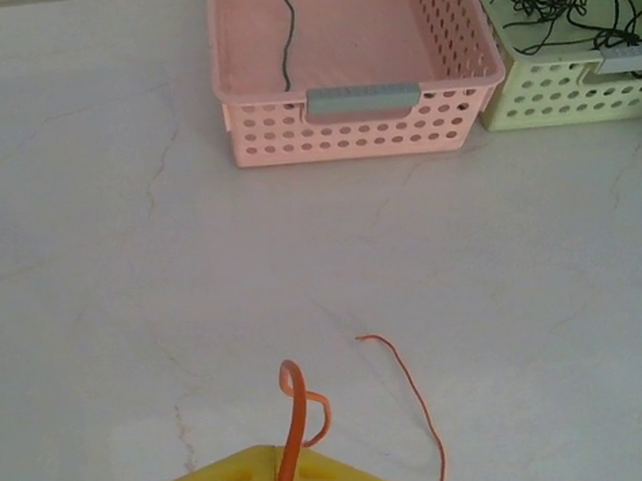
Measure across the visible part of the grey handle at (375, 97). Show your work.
True size ~ 7.9 cm
Edge pixels: (306, 102), (420, 95)
Size in the image = sqrt((420 - 306)**2 + (102 - 95)**2) = 114 px
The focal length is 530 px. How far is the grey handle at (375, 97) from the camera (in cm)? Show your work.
Depth = focal length * true size / size in the image = 530 * 7.9 / 114 = 36.7 cm
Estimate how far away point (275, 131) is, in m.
0.403
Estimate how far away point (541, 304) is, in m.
0.374
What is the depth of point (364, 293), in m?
0.384
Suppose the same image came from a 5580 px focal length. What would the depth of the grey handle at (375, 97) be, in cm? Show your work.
Depth = focal length * true size / size in the image = 5580 * 7.9 / 114 = 386.7 cm
